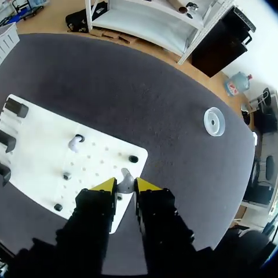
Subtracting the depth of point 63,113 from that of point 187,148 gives 44 mm.
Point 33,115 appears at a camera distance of 144 mm.
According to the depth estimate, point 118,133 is 183 mm from the camera.
